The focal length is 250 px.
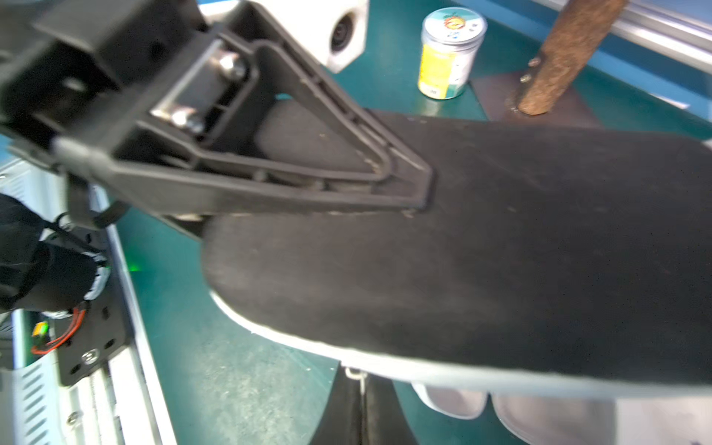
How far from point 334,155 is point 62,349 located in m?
0.409

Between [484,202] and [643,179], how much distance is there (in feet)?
0.162

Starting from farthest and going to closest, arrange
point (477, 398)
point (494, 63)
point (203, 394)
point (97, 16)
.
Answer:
1. point (494, 63)
2. point (203, 394)
3. point (477, 398)
4. point (97, 16)

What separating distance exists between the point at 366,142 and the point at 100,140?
0.075 metres

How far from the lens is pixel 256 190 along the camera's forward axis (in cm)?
7.3

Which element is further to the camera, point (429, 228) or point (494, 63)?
point (494, 63)

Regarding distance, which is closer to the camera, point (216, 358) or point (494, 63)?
point (216, 358)

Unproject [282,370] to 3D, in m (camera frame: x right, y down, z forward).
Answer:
(-0.076, 0.153, 0.256)

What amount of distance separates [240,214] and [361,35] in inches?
4.03

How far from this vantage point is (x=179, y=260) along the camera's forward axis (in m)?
0.323

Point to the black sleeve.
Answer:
[501,251]

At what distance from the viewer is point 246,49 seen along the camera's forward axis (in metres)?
0.080

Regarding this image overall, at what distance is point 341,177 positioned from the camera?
0.078m

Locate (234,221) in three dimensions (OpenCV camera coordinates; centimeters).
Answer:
(-3.8, 0.3, 7.8)

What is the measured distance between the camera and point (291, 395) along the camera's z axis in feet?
0.808

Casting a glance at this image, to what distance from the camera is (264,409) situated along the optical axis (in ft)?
0.798

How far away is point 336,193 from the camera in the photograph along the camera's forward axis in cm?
7.6

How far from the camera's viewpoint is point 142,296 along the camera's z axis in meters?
0.306
